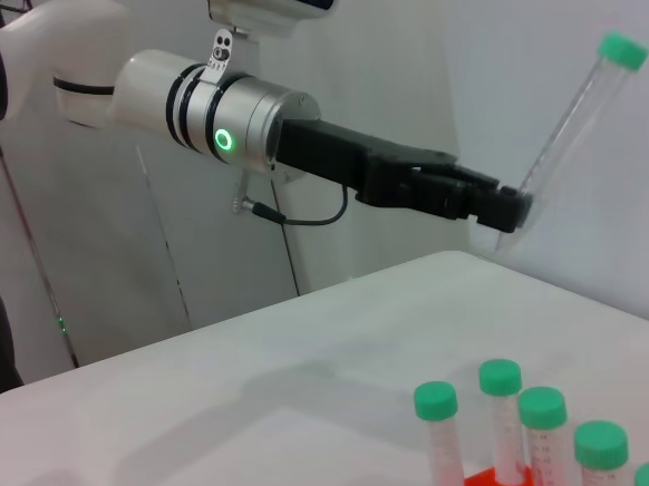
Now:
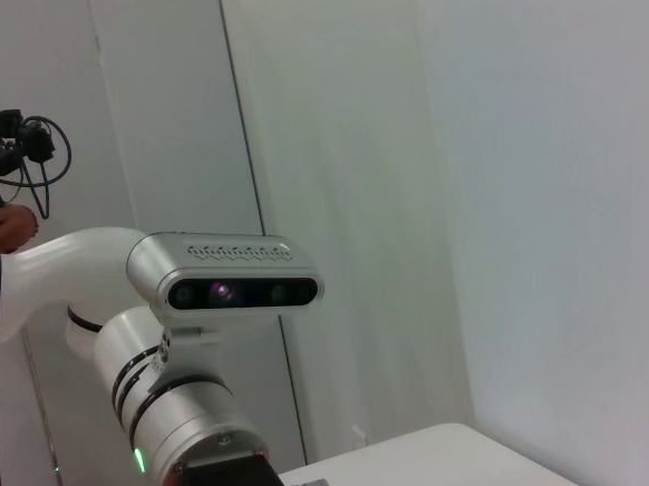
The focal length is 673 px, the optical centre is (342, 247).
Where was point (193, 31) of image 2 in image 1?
out of view
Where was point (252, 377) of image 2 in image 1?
[248, 235]
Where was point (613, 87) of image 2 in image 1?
out of view
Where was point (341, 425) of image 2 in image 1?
[338, 274]
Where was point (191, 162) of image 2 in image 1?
[168, 13]
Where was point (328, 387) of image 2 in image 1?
[323, 239]
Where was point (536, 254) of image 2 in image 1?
[536, 69]
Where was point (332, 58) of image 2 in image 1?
out of view
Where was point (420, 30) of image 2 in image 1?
out of view
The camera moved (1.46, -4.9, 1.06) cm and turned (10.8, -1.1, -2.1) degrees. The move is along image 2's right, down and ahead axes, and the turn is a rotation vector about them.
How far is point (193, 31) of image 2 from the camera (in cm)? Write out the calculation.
Same point in image 1: out of view, so can't triangulate
Depth by eye ≈ 193.8 cm
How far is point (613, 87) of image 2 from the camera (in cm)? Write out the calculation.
Same point in image 1: out of view, so can't triangulate
Depth by eye ≈ 57.9 cm
